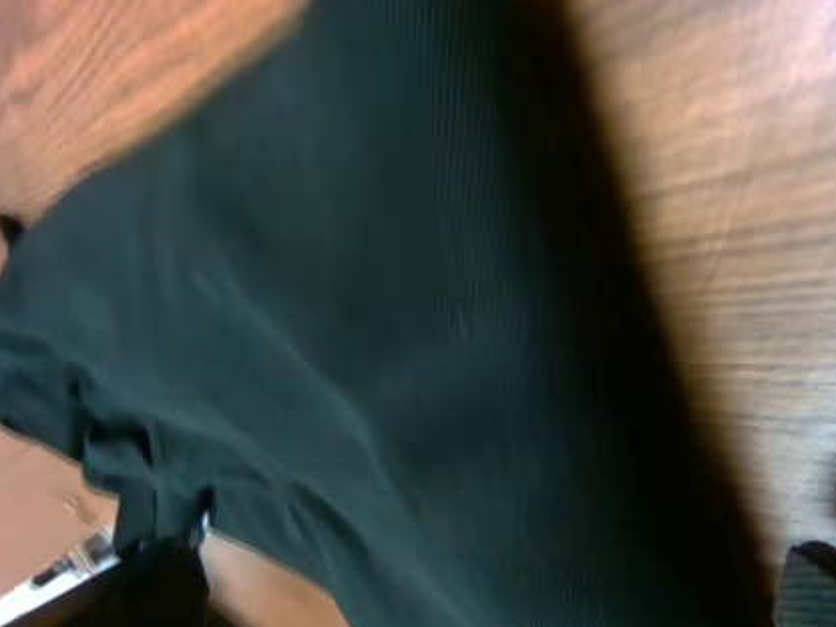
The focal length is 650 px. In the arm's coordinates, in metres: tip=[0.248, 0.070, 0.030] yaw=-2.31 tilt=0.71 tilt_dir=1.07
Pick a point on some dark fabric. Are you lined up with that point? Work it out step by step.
Dark fabric: pixel (310, 326)
Going straight down, the gripper lands at: (577, 486)
Error right in the picture: about -0.066 m
Error up in the picture: about 0.006 m
Picture right, in the arm's axes = (cos(yaw), sin(yaw)) = (cos(-2.31), sin(-2.31)) = (-0.674, -0.739)
Picture up, in the arm's axes = (-sin(yaw), cos(yaw)) = (0.739, -0.674)
Move = error right * picture right + error up * picture up = -0.066 * (-0.674, -0.739) + 0.006 * (0.739, -0.674) = (0.049, 0.045) m
Target = tip + move = (0.248, 0.070) + (0.049, 0.045) = (0.297, 0.115) m
Length of the move = sqrt(0.049^2 + 0.045^2) = 0.067 m
Lined up (within 0.02 m)? 0.067 >= 0.02, so no
